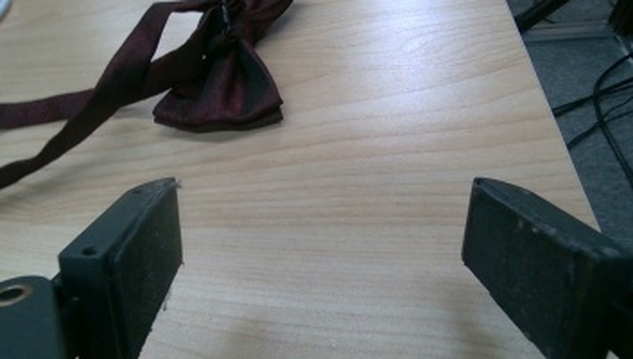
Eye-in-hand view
Given 10 cm, is point (492, 15) nearer the camera than that? (yes/no)
no
I need to know which is nearer the camera, point (182, 115) or point (407, 173). Tell me briefly.
Point (407, 173) is closer.
Of point (341, 289) and point (589, 72), is the latter farther from the camera? (yes/no)
yes
what is distance of point (54, 96) to the camera
Tell me briefly.
About 19.6 cm from the camera.
What's the z-distance of point (219, 166) from the camera? Tell me briefly.
About 15.7 cm from the camera.
